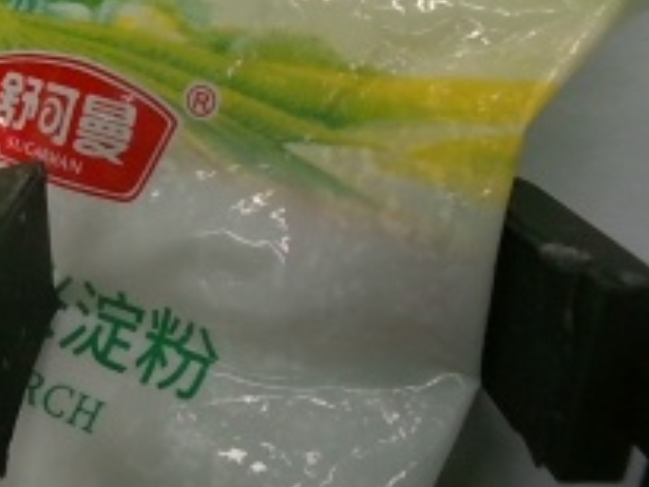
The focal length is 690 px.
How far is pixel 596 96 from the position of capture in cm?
11.5

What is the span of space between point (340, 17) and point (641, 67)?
5.2 centimetres

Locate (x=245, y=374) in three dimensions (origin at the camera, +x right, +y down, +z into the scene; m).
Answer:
(-0.010, 0.016, 0.088)

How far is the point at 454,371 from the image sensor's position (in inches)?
3.49

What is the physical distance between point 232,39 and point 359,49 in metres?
0.017

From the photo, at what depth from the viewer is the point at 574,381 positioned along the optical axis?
0.251 feet

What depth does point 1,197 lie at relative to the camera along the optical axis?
3.07 inches

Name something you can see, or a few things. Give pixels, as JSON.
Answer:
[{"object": "bag", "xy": [169, 178]}]

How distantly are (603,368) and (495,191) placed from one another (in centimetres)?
2.2

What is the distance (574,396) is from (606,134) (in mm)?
53

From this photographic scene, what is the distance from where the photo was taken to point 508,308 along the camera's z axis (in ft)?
0.284

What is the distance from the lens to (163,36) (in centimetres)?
9.3

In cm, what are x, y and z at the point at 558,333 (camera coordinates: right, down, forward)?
(2.4, 0.9, 7.9)

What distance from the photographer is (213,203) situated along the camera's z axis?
8.8 cm

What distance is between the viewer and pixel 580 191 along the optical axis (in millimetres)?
114
